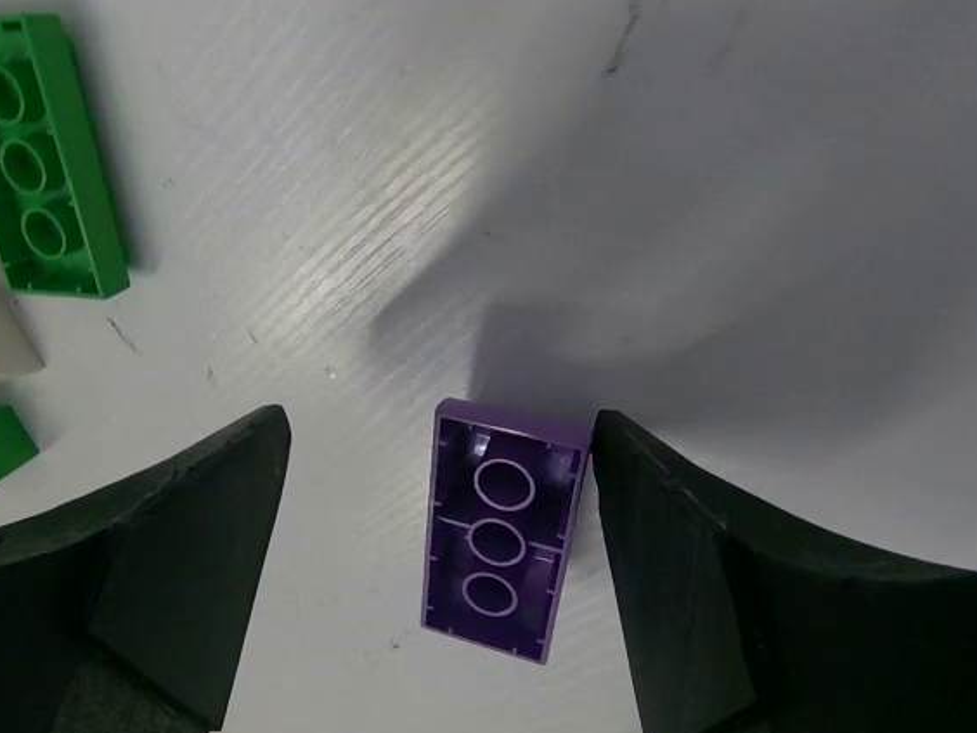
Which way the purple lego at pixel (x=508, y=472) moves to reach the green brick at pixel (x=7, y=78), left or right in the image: left.
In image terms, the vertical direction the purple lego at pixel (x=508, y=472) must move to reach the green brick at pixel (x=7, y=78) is up.
